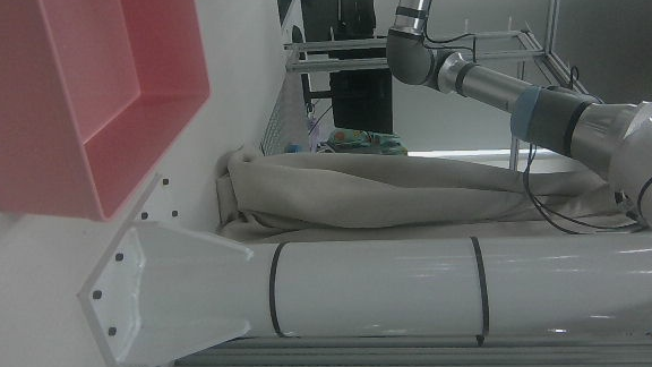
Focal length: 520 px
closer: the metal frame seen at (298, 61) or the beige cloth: the beige cloth
